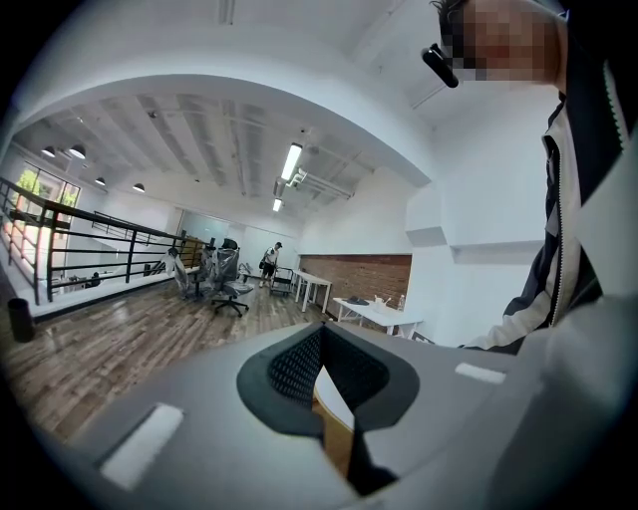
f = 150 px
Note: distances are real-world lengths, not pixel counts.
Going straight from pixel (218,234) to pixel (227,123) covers 431 centimeters.
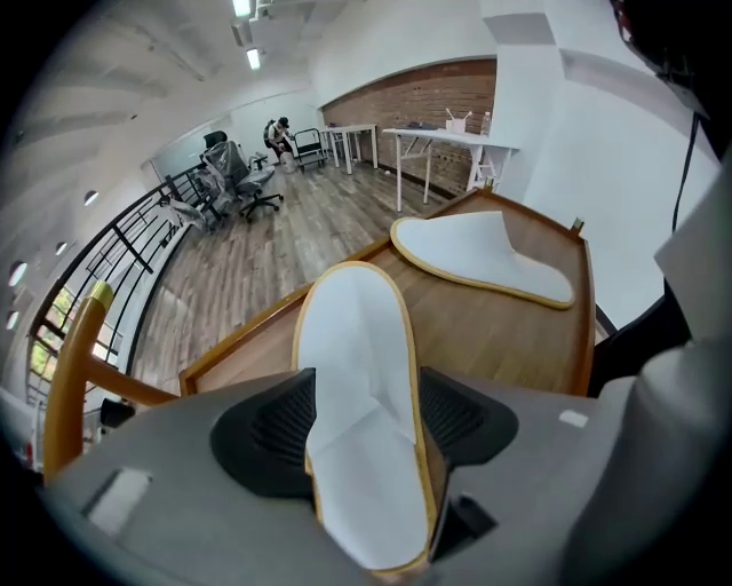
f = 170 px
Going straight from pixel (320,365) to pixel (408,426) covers 9 centimeters.
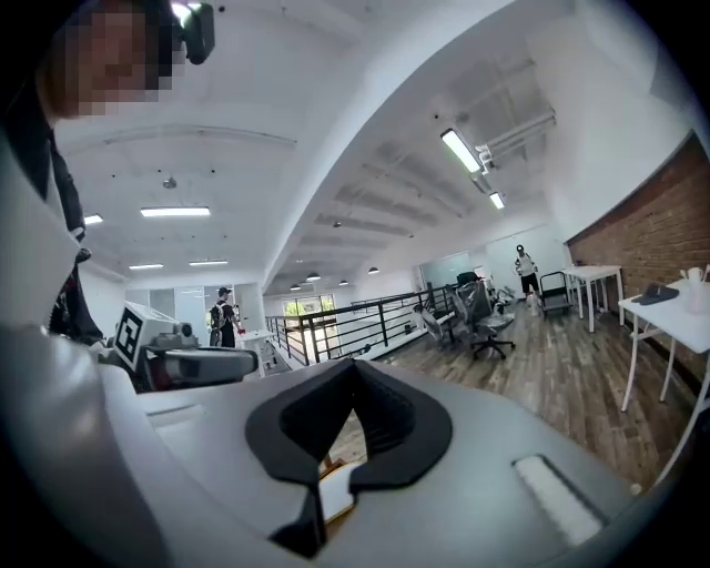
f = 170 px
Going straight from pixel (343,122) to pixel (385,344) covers 334 centimeters.
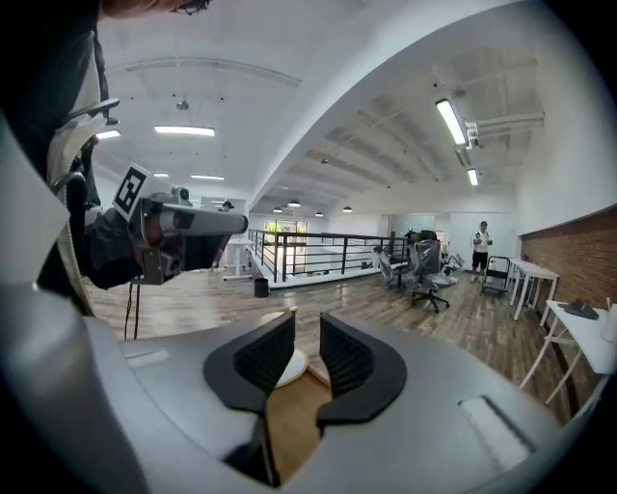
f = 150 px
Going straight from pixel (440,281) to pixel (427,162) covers 383 centimeters.
